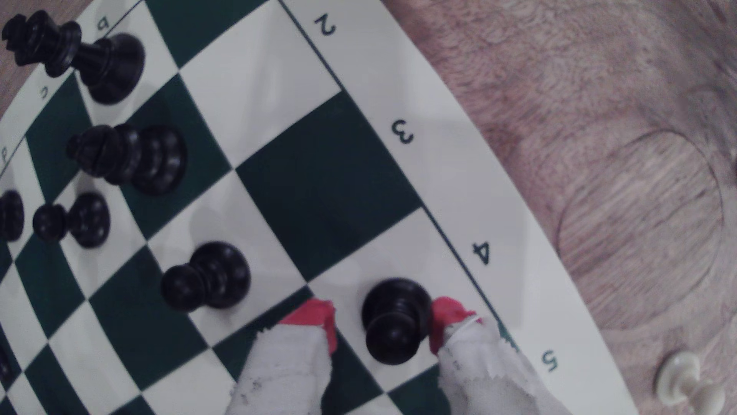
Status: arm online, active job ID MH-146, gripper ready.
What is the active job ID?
The active job ID is MH-146.
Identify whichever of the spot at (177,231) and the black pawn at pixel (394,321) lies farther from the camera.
The spot at (177,231)
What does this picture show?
A gripper with red-tipped fingers is positioned around a black pawn on a green and white chessboard, with other black chess pieces nearby and a white piece off the board on a wooden surface.
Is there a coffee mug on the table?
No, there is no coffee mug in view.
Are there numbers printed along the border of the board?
Yes, there are.
